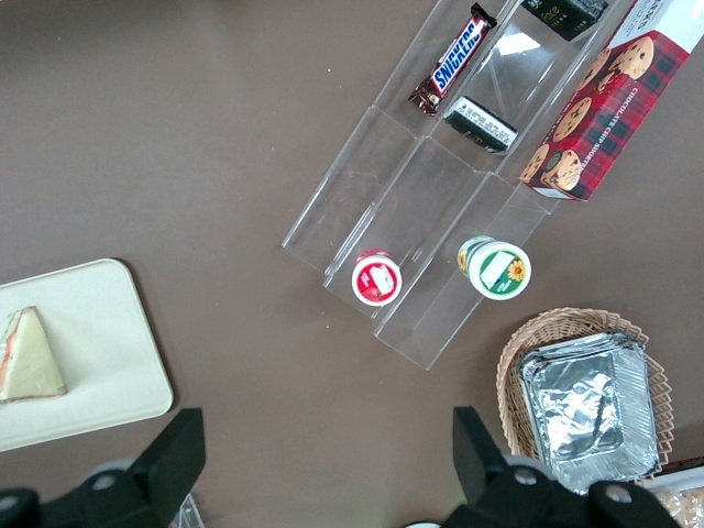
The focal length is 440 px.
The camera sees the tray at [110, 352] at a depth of 65.4 cm.
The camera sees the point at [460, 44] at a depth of 47.0 cm.
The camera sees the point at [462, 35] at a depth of 46.8 cm.
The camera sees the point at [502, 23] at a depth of 49.2 cm.
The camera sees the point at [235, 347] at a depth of 64.8 cm.
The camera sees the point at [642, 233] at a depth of 60.9 cm.
